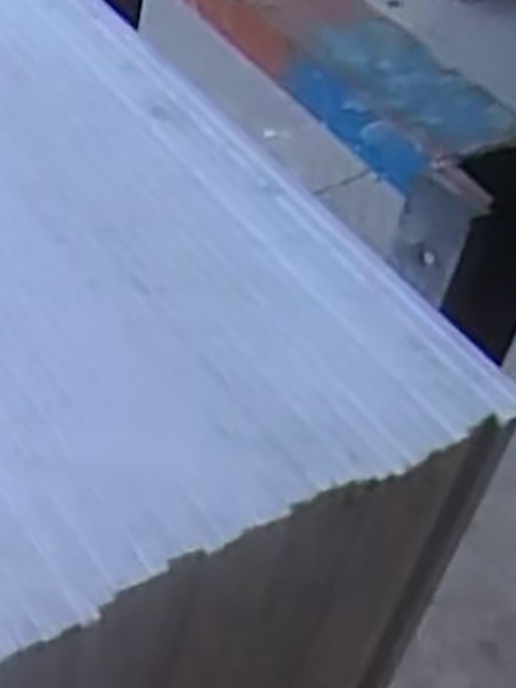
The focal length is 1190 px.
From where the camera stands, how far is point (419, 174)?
69.3 centimetres

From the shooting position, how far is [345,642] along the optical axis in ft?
2.50

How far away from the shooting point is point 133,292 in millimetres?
695

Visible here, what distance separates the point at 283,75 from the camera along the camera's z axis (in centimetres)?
77.4

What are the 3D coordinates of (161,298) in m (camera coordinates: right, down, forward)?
(-0.056, -0.027, 0.696)

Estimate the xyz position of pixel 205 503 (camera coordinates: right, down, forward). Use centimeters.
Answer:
(-2.6, 7.8, 58.7)

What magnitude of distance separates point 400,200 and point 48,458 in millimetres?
262

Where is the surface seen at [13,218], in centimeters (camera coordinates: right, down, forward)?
(-14.9, -7.7, 71.8)

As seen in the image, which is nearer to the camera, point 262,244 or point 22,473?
point 22,473

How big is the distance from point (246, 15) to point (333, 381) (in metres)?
0.28

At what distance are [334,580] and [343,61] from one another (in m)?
0.31

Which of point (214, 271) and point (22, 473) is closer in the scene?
point (22, 473)

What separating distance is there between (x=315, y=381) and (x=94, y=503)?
5.75 inches

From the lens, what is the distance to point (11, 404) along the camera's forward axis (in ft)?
2.03

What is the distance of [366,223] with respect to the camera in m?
0.72

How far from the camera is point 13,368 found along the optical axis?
2.102ft

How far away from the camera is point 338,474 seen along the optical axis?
0.61 metres

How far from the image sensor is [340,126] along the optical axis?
0.74m

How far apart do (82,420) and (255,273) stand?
15.9 cm

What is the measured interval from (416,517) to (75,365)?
8.13 inches

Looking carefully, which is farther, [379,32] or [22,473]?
[379,32]
